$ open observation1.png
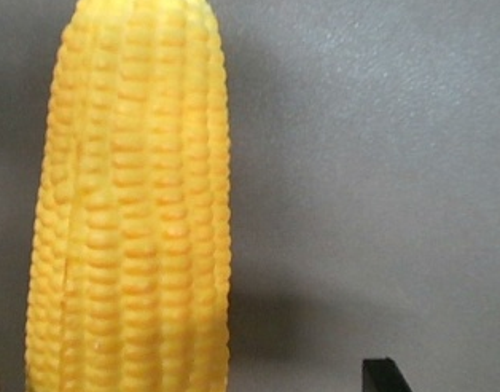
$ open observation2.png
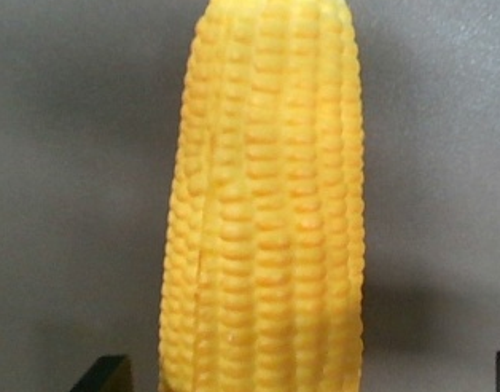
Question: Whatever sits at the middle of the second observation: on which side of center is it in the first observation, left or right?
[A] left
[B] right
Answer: [A] left

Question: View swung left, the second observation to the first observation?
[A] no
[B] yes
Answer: [A] no

